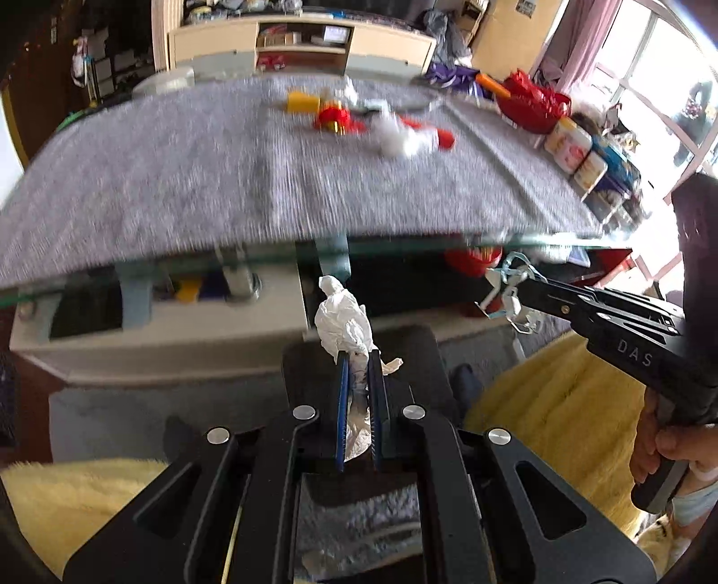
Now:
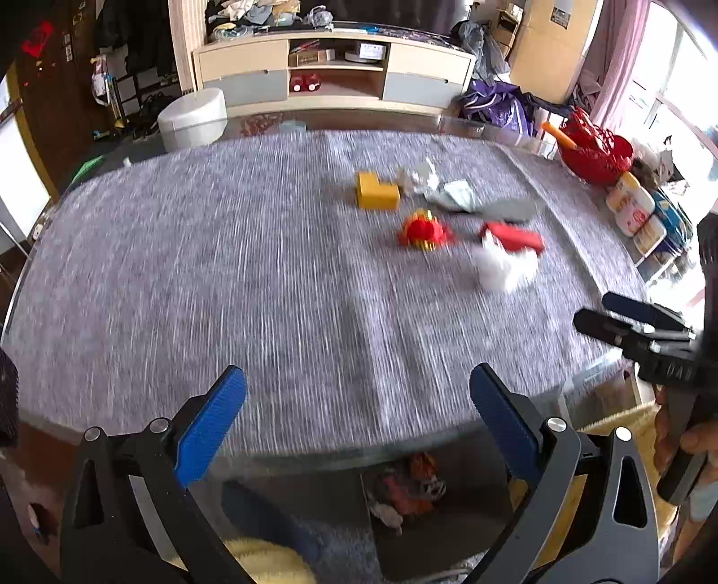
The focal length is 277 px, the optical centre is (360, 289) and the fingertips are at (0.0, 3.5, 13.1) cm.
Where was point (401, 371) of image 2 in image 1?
[299, 194]
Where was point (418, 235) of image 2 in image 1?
[328, 118]
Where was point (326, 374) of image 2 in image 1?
[234, 196]
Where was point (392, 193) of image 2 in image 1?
[313, 99]
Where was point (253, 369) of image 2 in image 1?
[178, 197]
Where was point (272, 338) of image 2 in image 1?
[198, 179]
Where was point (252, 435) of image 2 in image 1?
[163, 236]
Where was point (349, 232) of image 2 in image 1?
[275, 123]
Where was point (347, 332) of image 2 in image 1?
[257, 171]
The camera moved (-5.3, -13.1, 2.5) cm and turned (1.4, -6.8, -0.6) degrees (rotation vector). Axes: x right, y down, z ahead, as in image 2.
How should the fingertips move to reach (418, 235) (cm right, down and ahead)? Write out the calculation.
Match in image 1: (328, 118)
Lens distortion: too large to triangulate
Depth by eye ≈ 23.8 cm
Right of the camera ≈ 5.2 cm
Down from the camera ≈ -4.7 cm
Offset = (right, down, depth) - fingertips = (5.2, -4.7, 23.8) - (0.0, 3.5, 13.1) = (5.2, -8.2, 10.7) cm
Would the fingertips close on that exact spot? no
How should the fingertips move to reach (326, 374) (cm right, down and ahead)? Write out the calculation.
Match in image 1: (234, 196)
Lens distortion: too large to triangulate
Depth by eye ≈ 18.5 cm
Right of the camera ≈ -2.3 cm
Down from the camera ≈ 5.9 cm
Offset = (right, down, depth) - fingertips = (-2.3, 5.9, 18.5) - (0.0, 3.5, 13.1) = (-2.3, 2.4, 5.4) cm
Would the fingertips close on that exact spot? no
